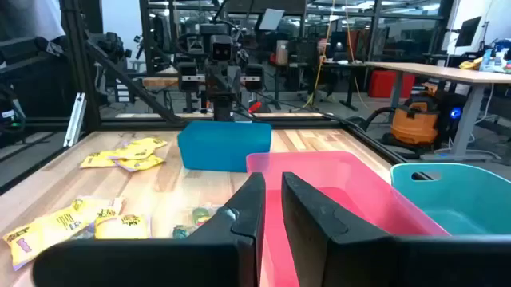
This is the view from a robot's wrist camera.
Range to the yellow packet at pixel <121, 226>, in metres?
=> 0.329 m
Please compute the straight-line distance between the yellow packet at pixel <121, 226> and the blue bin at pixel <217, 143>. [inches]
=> 8.7 in
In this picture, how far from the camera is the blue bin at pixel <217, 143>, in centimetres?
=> 49.6 cm
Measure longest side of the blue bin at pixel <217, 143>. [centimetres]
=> 17.8 cm
